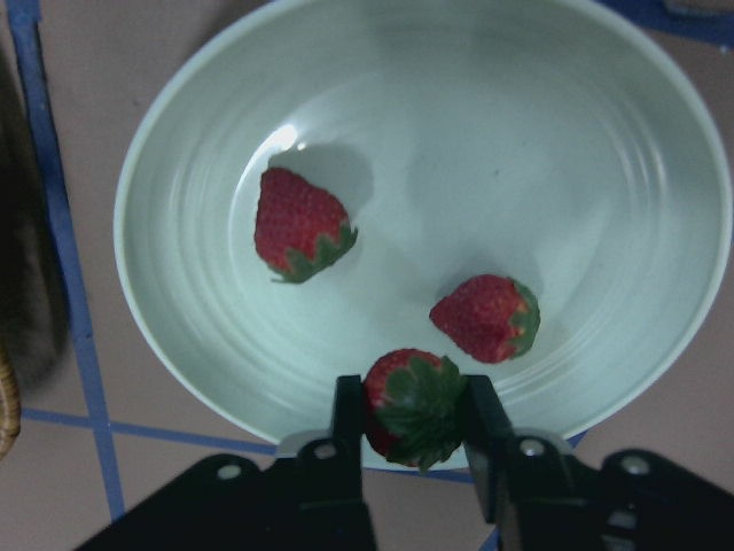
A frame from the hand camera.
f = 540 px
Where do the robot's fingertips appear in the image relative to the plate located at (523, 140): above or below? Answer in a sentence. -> The robot's fingertips appear below the plate located at (523, 140) in the image.
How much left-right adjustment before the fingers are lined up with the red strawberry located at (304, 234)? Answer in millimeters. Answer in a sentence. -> Compared with the fingertips, the red strawberry located at (304, 234) sits off to the side by 33 millimeters left.
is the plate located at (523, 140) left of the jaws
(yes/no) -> No
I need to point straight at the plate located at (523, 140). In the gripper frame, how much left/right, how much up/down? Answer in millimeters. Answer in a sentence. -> To center the plate located at (523, 140) on the tool axis, the gripper moves 33 millimeters right and 77 millimeters up.
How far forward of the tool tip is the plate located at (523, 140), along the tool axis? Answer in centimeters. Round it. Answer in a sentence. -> The along-axis distance from the fingertips to the plate located at (523, 140) works out to 2 centimeters.
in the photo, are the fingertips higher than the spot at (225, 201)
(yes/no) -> No.
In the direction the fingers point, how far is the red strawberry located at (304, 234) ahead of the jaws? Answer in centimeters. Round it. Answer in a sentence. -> The gripper's remaining advance to be level with the red strawberry located at (304, 234) is 1 centimeter.
